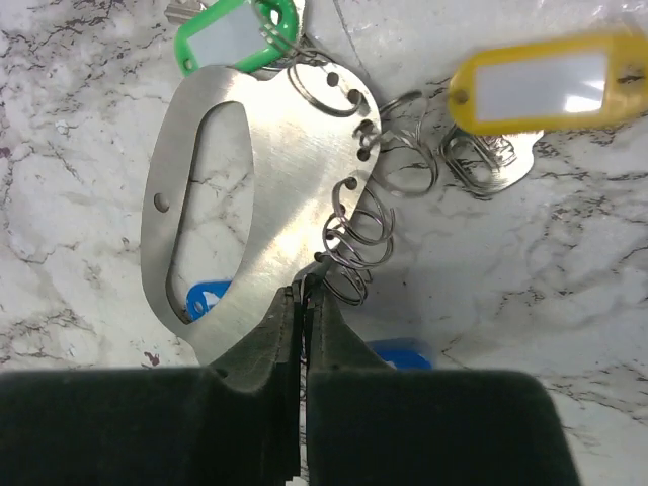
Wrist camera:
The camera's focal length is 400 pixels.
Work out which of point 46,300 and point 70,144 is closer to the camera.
point 70,144

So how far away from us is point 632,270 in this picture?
114 mm

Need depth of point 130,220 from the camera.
179 mm

